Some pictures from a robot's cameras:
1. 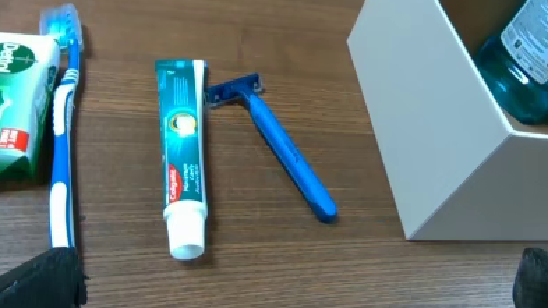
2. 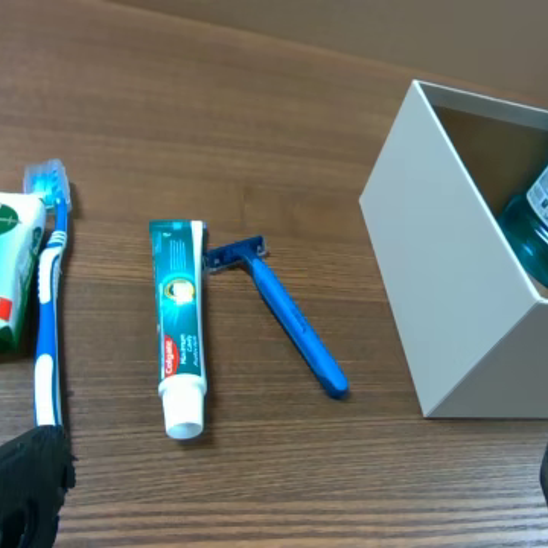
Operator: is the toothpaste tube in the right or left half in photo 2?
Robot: left
